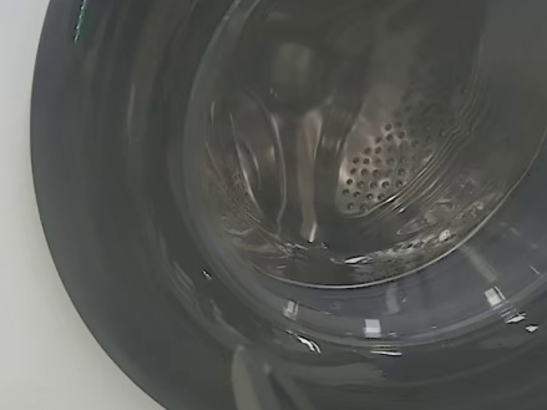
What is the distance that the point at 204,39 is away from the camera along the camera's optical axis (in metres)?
0.391

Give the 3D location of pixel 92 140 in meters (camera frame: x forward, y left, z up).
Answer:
(0.372, 0.109, 0.041)

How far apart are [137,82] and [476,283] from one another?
1.003ft

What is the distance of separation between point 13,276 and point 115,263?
3.30 inches

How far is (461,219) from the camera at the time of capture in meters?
0.525

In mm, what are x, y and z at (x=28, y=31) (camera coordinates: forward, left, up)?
(366, 147, 106)

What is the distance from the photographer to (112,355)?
1.376 feet

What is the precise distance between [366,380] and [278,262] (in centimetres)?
11.1

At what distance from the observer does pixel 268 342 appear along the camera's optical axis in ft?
1.508

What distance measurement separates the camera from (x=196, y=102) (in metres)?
0.411

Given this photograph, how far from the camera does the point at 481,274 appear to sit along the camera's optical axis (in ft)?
1.697

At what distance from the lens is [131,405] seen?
0.472 m

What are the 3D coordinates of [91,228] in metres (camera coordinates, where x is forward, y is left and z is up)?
(0.388, 0.116, -0.014)

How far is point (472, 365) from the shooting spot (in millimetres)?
480

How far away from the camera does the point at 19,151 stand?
387 mm

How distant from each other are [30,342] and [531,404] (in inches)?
14.60
